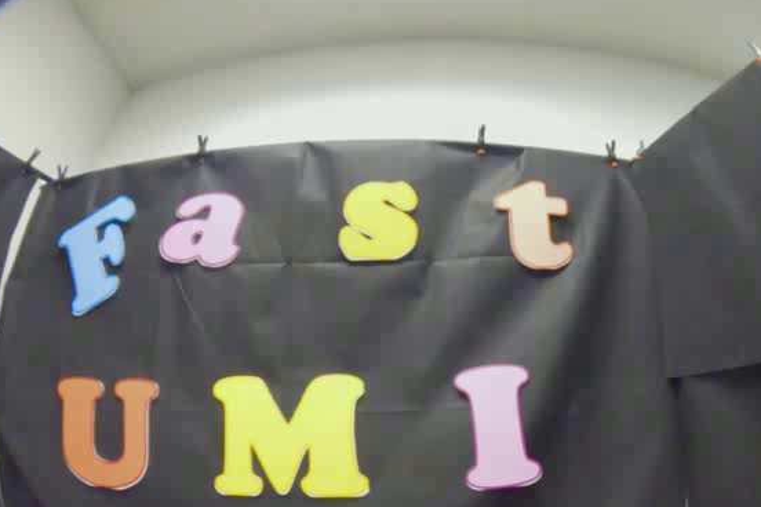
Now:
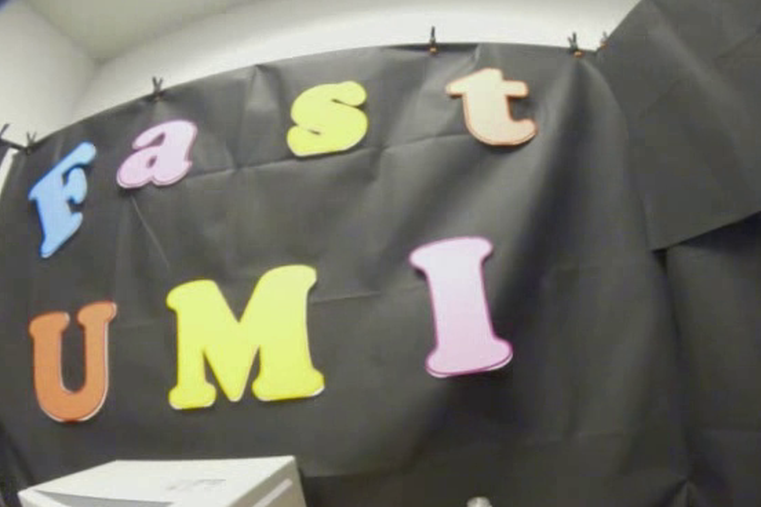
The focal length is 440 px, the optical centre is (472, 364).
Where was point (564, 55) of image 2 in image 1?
[602, 166]
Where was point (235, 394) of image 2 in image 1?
[282, 488]
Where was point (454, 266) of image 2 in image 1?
[494, 391]
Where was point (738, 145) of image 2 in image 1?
[758, 293]
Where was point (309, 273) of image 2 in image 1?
[357, 384]
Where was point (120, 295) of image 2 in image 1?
[162, 374]
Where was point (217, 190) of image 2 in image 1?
[266, 283]
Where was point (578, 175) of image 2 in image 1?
[607, 299]
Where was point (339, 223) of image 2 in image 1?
[388, 336]
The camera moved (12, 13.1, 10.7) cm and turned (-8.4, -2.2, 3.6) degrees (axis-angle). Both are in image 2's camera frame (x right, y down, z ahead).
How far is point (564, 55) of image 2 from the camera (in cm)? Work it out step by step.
Same point in image 1: (602, 166)
Lens distortion: too large to triangulate
Depth by eye ~ 90.3 cm
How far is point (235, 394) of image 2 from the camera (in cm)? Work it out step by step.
Same point in image 1: (282, 488)
Lens distortion: too large to triangulate
Depth by eye ~ 79.7 cm
